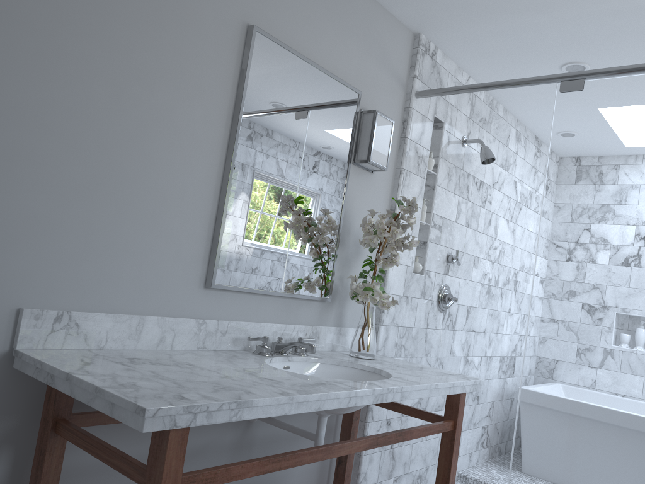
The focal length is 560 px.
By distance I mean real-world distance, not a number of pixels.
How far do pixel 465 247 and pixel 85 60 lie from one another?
500cm

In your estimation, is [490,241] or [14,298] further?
[490,241]

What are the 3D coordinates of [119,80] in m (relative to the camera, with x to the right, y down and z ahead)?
(-0.62, -0.49, 1.69)

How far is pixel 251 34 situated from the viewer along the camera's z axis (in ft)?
6.73

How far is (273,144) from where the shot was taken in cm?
217

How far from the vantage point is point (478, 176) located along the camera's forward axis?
6527mm

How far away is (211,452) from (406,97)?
1.95 metres

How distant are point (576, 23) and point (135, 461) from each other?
2582 mm

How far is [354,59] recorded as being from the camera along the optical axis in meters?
2.57

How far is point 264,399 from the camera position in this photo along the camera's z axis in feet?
4.44

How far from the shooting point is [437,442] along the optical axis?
17.0 feet

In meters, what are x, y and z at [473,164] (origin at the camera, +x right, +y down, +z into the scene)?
(1.78, -0.92, 6.58)

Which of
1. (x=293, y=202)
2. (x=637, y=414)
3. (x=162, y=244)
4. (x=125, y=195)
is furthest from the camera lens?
(x=637, y=414)

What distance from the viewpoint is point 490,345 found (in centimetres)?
574

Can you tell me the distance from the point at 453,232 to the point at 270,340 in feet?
13.8

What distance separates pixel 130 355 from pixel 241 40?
118cm

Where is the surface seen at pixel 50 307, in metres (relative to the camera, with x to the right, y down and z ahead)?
(-0.77, 0.19, 1.58)

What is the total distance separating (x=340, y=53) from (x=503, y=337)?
4.27 metres

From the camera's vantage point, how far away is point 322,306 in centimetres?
251

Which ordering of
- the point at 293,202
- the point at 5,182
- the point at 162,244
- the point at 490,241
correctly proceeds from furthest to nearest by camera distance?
the point at 490,241 → the point at 293,202 → the point at 162,244 → the point at 5,182

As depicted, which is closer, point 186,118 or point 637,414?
point 186,118

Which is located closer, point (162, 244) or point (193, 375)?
point (193, 375)

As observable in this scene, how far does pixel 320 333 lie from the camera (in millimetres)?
2481
